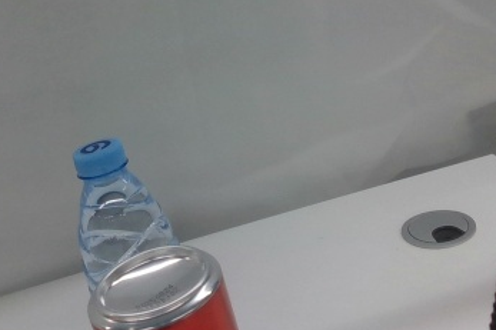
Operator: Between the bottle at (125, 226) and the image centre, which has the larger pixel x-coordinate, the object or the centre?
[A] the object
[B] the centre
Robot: [B] the centre
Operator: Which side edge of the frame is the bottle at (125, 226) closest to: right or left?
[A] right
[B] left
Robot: [B] left
